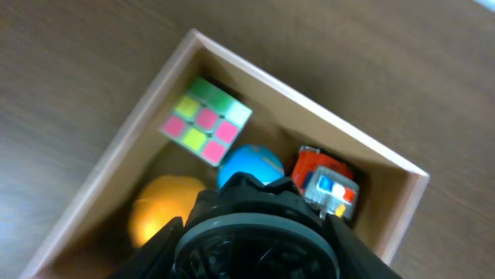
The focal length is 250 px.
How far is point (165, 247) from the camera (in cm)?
7.9
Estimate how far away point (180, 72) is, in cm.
19.9
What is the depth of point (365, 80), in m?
0.308
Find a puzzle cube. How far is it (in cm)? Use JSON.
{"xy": [206, 120], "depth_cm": 22.9}
